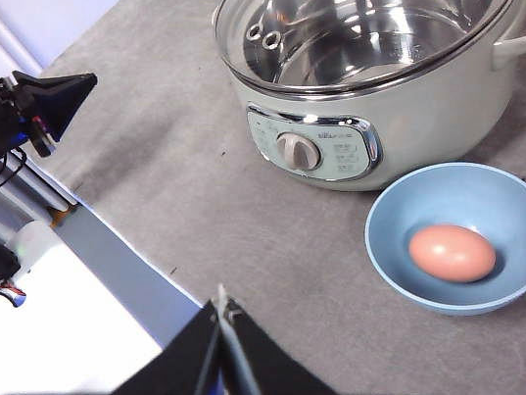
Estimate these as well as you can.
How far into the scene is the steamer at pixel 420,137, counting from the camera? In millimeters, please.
Approximately 337 mm.
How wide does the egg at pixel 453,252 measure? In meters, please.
Approximately 0.04 m.
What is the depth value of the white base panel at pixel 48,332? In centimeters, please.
Approximately 48 cm.
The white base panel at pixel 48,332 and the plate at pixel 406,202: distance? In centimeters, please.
Approximately 38 cm.
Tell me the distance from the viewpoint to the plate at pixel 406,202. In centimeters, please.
Approximately 36 cm.
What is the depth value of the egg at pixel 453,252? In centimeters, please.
Approximately 32 cm.
